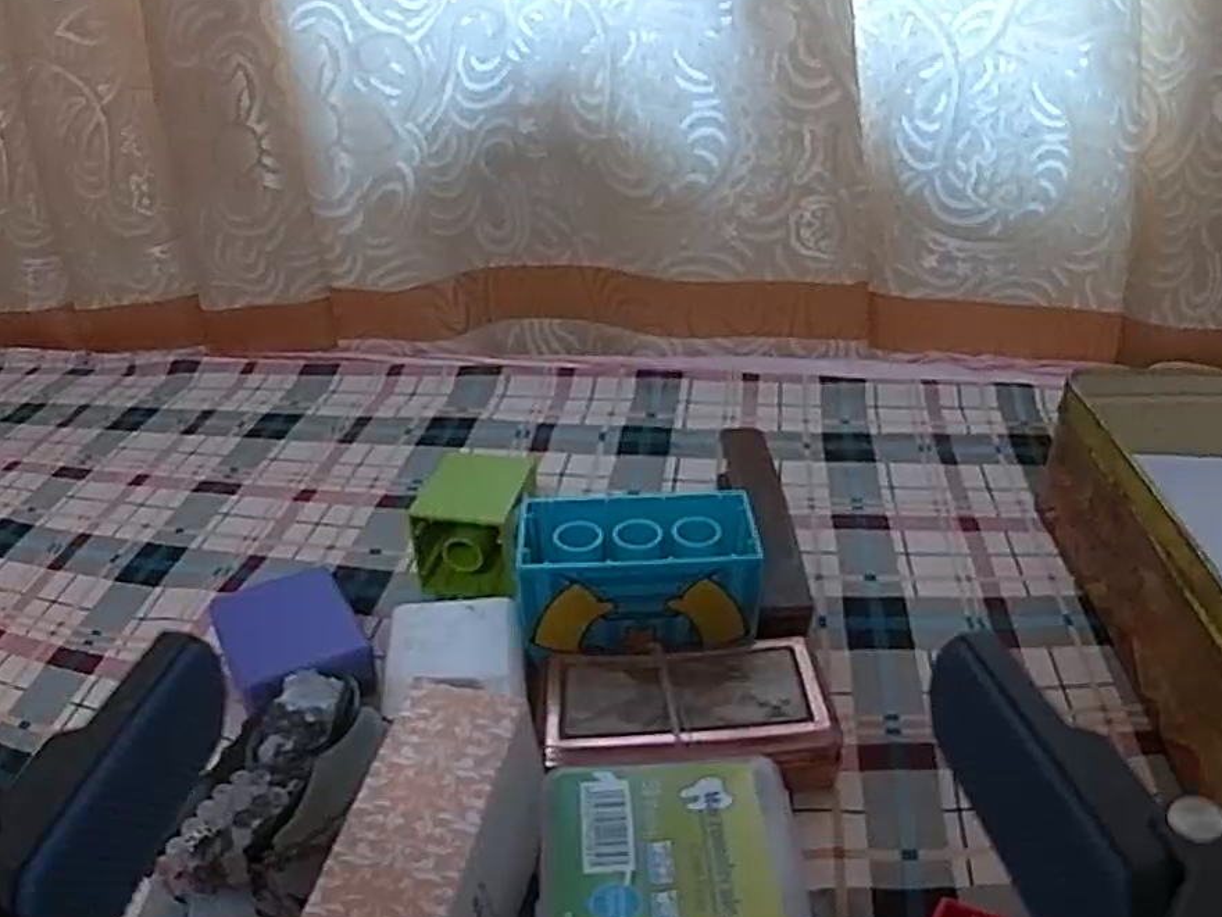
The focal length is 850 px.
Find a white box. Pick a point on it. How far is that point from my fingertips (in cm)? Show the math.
Where the fingertips would meet: pixel (572, 619), depth ≈ 13.1 cm
White box: pixel (440, 641), depth ≈ 21.6 cm
Forward = object depth - fingertip depth = 21.6 - 13.1 = 8.5 cm
Right of the fingertips ≈ -3.5 cm
Down from the fingertips ≈ 2.9 cm
Total distance = sqrt(forward^2 + right^2 + down^2) = sqrt(8.5^2 + (-3.5)^2 + 2.9^2) = 9.6 cm
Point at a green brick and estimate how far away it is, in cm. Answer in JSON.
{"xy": [463, 516], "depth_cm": 25.2}
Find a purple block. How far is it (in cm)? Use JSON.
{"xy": [278, 628], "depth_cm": 22.0}
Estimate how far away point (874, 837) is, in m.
0.172
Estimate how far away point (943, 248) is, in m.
0.381
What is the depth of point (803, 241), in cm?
38.9
